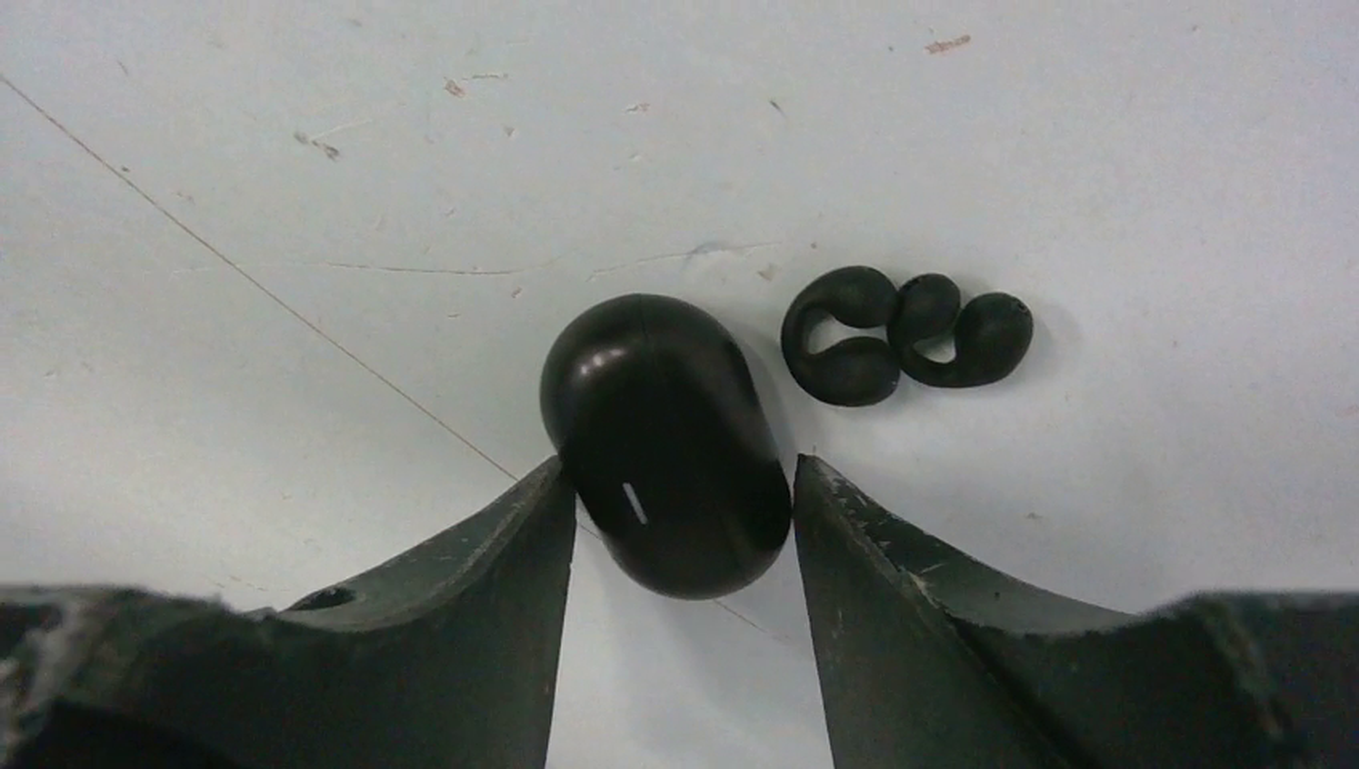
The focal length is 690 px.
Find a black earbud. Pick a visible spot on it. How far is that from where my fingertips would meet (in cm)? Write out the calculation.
Where the fingertips would meet: pixel (682, 467), depth: about 14.9 cm
Black earbud: pixel (846, 375), depth: about 13.2 cm
Forward = object depth - fingertip depth = 13.2 - 14.9 = -1.7 cm
Right of the fingertips: about 3.1 cm
Down from the fingertips: about -1.9 cm
Total distance = sqrt(forward^2 + right^2 + down^2) = sqrt((-1.7)^2 + 3.1^2 + (-1.9)^2) = 4.0 cm
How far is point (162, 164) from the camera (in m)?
0.120
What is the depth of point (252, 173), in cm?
12.2
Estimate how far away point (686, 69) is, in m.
0.117
